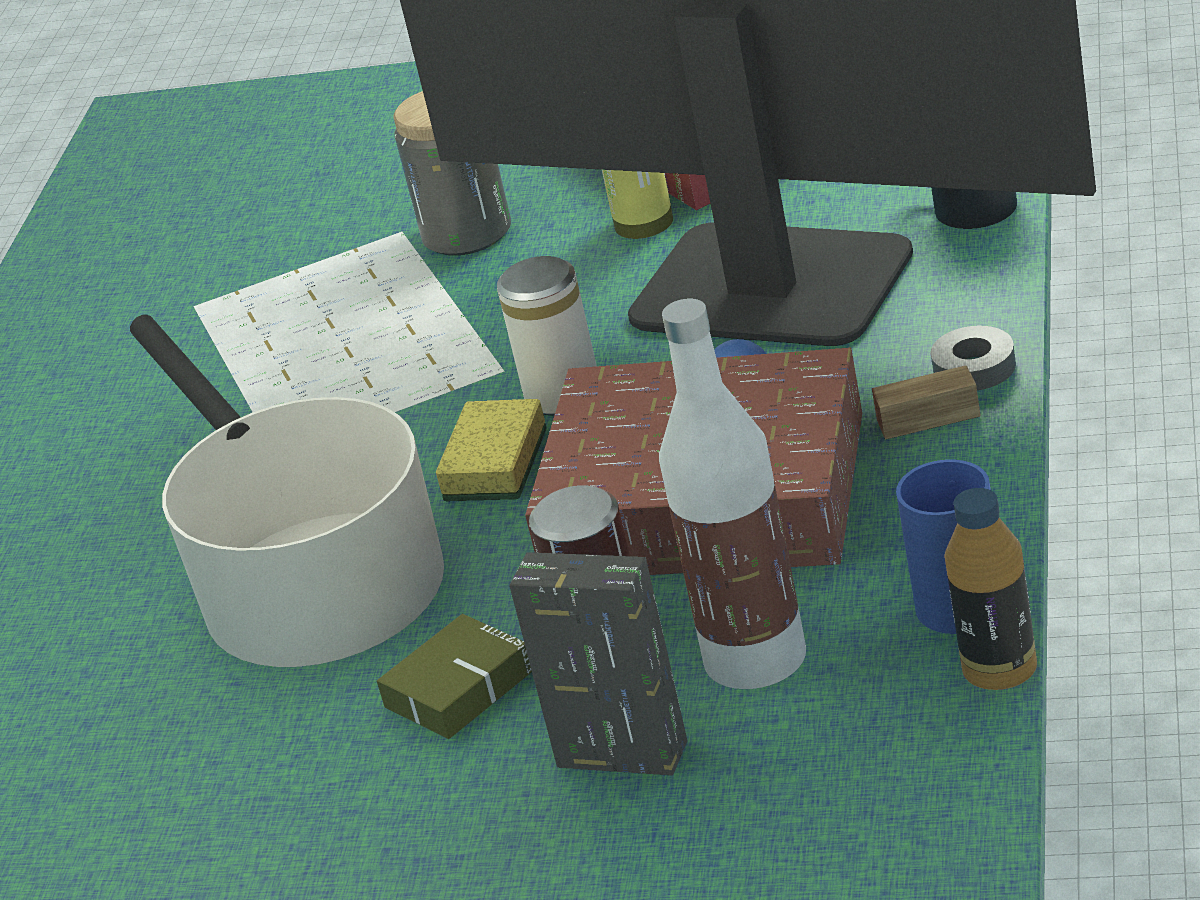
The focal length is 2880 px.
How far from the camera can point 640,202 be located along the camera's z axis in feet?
8.580

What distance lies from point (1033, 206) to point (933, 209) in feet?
0.295

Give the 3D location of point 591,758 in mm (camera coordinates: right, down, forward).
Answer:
(-6, 217, 2026)

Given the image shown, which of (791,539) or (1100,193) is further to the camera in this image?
(1100,193)

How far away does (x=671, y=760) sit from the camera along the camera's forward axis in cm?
200.8

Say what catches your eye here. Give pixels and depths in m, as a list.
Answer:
- bottle (989, 595): 1.975 m
- sponge (491, 450): 2.339 m

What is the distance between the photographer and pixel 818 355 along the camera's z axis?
2.298 metres

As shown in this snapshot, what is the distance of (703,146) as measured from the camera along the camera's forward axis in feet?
7.957

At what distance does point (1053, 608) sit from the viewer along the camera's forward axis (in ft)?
11.576

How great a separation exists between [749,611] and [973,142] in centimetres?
51.7

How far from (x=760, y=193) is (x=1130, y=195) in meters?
1.980

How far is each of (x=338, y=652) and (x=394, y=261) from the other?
59.5cm

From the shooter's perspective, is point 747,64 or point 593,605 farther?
point 747,64

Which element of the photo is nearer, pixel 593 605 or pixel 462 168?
pixel 593 605

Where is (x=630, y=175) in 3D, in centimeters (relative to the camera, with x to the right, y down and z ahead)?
(2.8, -24.8, 259.9)

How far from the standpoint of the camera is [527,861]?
77.49 inches

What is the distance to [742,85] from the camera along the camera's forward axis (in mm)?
2372

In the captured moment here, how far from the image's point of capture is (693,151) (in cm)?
246.7
